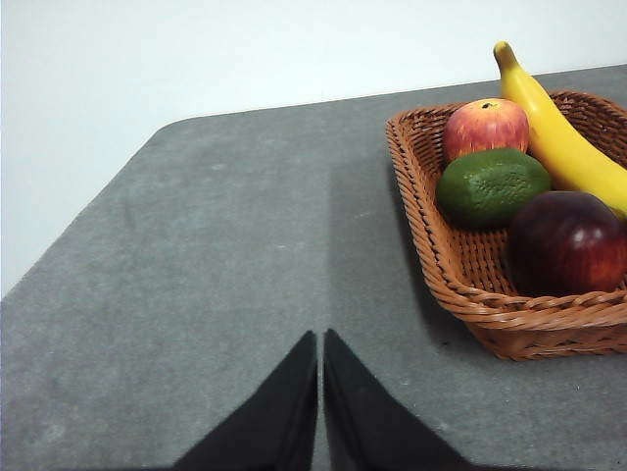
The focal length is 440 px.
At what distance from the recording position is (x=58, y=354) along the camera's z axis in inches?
11.74

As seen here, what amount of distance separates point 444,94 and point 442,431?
55.7 cm

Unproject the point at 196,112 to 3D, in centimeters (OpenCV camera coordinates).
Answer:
(-19.9, -19.8, 71.4)

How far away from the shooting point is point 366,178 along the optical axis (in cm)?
46.1

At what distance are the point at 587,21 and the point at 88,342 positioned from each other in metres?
0.75

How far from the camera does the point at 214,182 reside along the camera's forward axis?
0.50 meters

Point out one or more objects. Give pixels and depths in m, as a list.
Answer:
- red-orange apple (487, 127): 0.353 m
- wicker basket (459, 286): 0.213 m
- dark green fruit (491, 186): 0.310 m
- banana (555, 132): 0.360 m
- dark purple-maroon plum (568, 243): 0.236 m

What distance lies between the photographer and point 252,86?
0.69m

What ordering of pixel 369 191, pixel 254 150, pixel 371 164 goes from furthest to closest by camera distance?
pixel 254 150 → pixel 371 164 → pixel 369 191

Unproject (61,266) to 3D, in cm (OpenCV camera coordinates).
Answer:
(-22.7, 2.6, 39.0)

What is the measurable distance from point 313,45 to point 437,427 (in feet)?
1.92

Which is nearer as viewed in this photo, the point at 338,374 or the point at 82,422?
the point at 338,374

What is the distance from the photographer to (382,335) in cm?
27.7

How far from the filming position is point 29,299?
1.164 feet

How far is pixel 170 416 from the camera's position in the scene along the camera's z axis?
0.25 metres

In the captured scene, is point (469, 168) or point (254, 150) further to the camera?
point (254, 150)

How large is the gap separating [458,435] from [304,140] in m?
0.43

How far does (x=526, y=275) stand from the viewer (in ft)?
0.84
